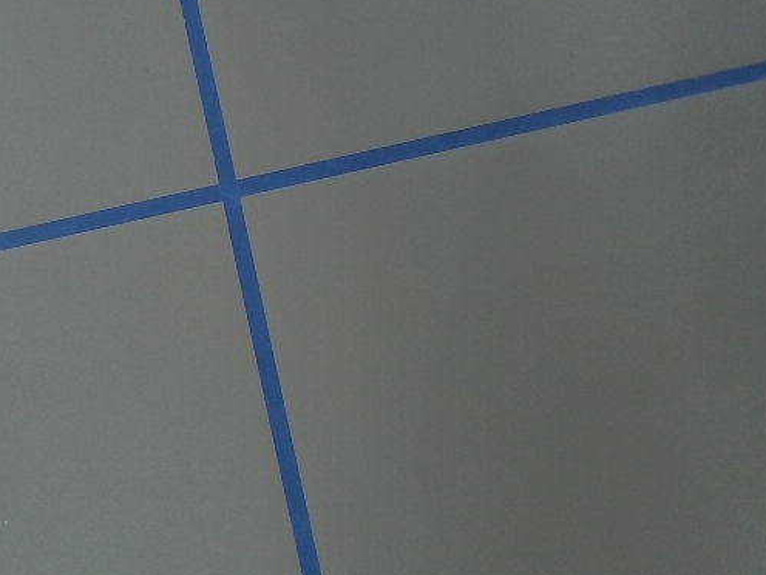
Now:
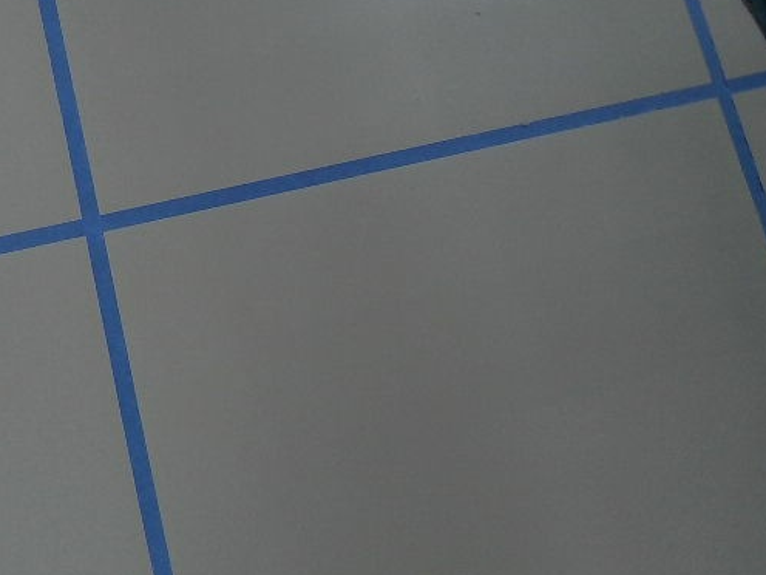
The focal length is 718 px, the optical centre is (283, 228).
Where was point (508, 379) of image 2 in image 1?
[671, 356]
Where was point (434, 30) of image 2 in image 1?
out of view
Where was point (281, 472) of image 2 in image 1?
[425, 446]
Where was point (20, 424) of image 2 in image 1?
[162, 388]
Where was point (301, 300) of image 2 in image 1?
[445, 269]
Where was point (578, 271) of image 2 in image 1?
[752, 240]
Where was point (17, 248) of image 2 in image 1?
[156, 213]
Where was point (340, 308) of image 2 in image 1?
[486, 277]
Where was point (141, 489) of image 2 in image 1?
[281, 457]
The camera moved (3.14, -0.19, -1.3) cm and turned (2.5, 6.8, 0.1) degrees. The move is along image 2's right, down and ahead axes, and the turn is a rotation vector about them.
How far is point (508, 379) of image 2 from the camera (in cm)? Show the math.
In image 1: (671, 356)
Lens distortion: small
Without the rotation = (671, 356) rotated by (-2.5, -6.8, -0.1) degrees = (570, 380)
Disparity in x = 570 - 508 = 62 px
Pixels from centre = 570 - 283 = 287 px
Depth = (focal length · move right - pixels from centre · move ahead) / disparity = (718 · 3.14 - 287 · (-1.3)) / 62 = (2254.52 - (-373.1)) / 62 = 2627.62 / 62 = 42.4 cm
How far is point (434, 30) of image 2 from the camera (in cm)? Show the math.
In image 1: out of view, so can't triangulate
Depth ≈ 44.9 cm
